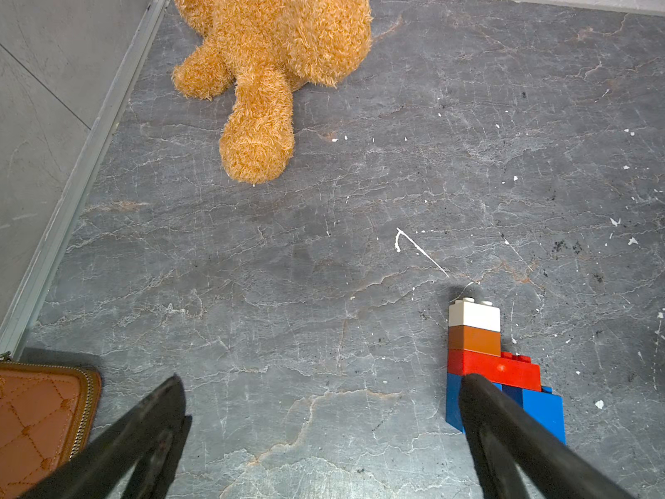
The lateral shift required before the jaws line up with the brown wallet is 237 millimeters to the left.
Along the tool axis, the brown wallet sits beyond the tool tip by 71 millimeters.
